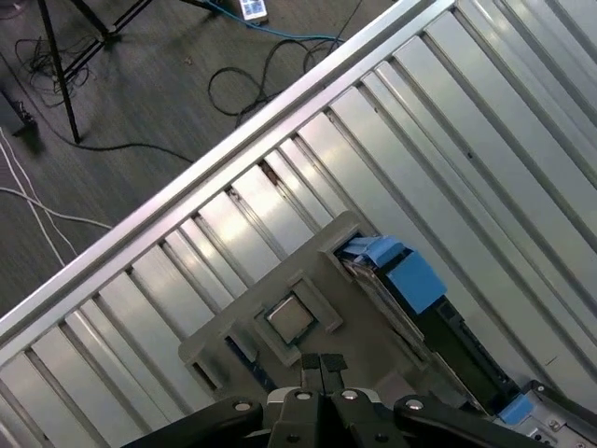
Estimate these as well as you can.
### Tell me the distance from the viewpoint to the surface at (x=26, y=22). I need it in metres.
1.183 meters

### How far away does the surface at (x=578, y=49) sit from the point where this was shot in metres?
0.357 meters

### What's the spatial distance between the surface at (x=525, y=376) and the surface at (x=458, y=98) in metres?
0.273 meters

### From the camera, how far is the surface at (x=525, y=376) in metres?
0.347 meters

